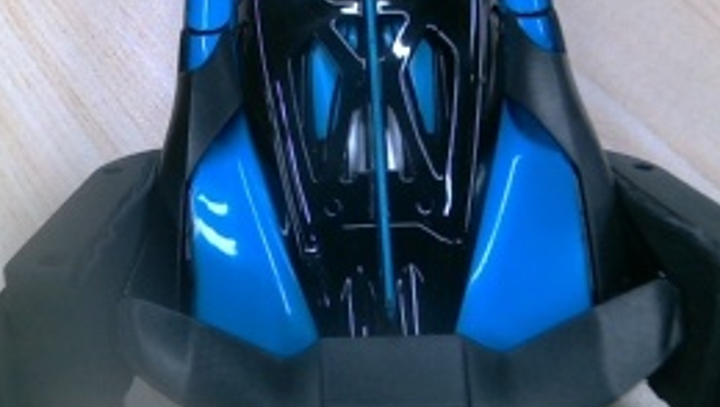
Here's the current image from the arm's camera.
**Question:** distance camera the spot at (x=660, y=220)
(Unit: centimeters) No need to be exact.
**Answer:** Estimated at 7 cm.

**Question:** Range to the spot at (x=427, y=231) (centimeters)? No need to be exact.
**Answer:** Estimated at 7 cm.

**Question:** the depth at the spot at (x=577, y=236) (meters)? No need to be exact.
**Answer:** Depth: 0.08 m.

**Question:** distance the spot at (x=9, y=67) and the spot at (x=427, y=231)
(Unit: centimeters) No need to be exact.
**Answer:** ~10 cm

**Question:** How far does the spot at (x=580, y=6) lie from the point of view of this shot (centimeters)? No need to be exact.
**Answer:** Maybe 12 cm.

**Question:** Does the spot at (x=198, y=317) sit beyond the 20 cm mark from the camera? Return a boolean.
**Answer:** False

